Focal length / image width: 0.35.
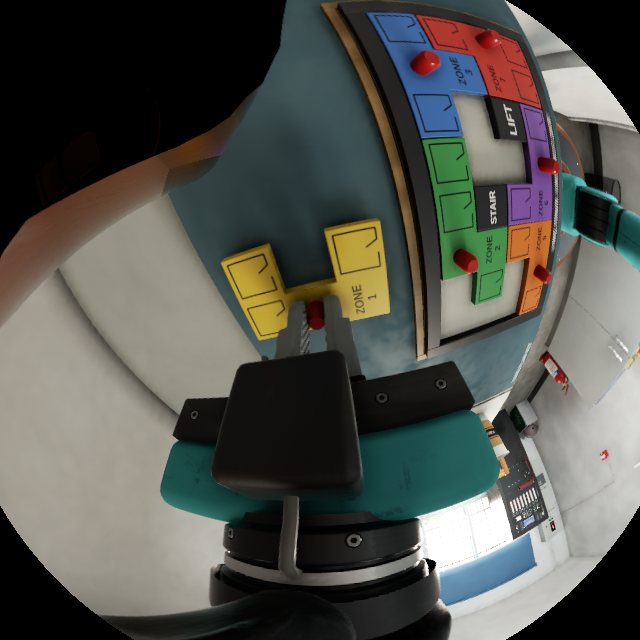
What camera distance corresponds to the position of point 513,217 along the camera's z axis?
0.120 metres

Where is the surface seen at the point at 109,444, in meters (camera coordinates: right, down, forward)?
(-0.297, 0.176, 0.177)

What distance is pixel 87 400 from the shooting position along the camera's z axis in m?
0.169

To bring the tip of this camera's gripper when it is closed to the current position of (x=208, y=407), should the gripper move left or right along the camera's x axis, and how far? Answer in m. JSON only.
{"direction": "left", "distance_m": 0.042}

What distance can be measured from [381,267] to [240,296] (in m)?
0.101

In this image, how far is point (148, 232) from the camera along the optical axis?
0.146 m

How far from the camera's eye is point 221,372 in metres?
0.250

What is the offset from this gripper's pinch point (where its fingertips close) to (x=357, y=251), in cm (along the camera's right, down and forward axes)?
(2.6, -3.6, -2.3)

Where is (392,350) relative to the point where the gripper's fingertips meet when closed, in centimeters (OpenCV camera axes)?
(7.6, 3.8, 5.9)

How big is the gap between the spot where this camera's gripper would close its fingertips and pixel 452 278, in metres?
0.118

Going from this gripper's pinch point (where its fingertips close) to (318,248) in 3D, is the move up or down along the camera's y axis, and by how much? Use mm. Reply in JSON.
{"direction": "up", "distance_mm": 44}

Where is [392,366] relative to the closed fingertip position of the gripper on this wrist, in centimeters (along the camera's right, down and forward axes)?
(8.2, 5.8, 7.3)

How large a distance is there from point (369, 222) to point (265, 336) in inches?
4.54

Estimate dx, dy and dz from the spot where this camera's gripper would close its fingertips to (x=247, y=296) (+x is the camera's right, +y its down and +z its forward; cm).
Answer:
(-4.9, -0.9, -0.6)

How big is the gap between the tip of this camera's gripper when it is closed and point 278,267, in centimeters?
4.3

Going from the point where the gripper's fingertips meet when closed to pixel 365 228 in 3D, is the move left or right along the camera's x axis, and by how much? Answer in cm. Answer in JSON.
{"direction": "right", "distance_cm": 3.0}

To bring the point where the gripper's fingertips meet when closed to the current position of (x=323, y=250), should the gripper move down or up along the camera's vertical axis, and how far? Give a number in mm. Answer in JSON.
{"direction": "up", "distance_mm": 43}

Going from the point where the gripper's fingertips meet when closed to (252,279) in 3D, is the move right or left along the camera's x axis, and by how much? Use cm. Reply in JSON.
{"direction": "left", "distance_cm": 4.3}

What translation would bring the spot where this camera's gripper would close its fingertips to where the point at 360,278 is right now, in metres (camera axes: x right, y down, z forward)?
(0.030, -0.021, -0.012)

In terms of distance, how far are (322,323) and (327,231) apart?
0.059 meters
